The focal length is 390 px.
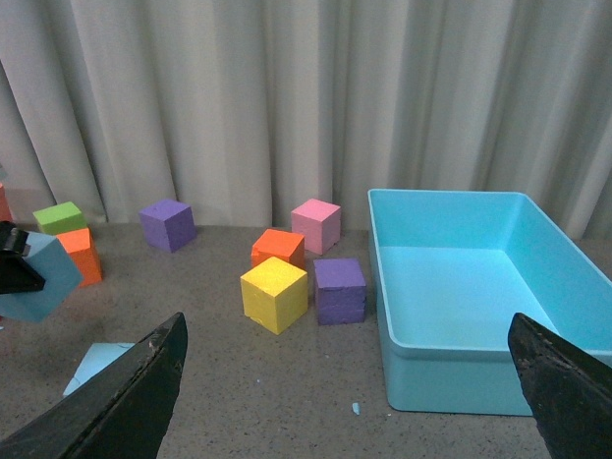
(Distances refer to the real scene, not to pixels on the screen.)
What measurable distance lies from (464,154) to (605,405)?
640mm

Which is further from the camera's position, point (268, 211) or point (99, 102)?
point (268, 211)

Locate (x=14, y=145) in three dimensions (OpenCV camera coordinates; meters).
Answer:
(-0.488, -0.140, 0.653)

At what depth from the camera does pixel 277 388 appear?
0.409m

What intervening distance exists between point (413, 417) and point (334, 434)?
0.263 feet

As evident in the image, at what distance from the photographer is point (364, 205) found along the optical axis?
0.726 m

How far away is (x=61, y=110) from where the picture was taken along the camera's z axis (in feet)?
2.031

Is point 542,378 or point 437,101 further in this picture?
point 437,101

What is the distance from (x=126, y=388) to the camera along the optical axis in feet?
0.241

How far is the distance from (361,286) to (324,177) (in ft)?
0.856

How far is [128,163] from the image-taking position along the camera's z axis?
64.9 cm

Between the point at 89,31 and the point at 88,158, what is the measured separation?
0.737 feet

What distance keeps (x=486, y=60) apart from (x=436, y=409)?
48.8 cm

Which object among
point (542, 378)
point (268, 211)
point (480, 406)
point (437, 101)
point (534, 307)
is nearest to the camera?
point (542, 378)

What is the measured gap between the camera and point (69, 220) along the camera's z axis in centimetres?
62.4

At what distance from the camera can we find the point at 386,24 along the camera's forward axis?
573 millimetres

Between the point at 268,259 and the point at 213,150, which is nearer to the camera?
the point at 268,259

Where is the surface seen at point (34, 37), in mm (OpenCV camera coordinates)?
(-389, -275, 563)

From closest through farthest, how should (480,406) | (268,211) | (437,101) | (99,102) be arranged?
(480,406), (99,102), (437,101), (268,211)

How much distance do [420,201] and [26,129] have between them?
0.659m

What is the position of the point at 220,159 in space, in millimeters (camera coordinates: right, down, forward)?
(-143, -117, 657)

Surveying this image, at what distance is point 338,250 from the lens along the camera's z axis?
65.0 cm

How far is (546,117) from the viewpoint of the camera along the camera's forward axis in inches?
24.22
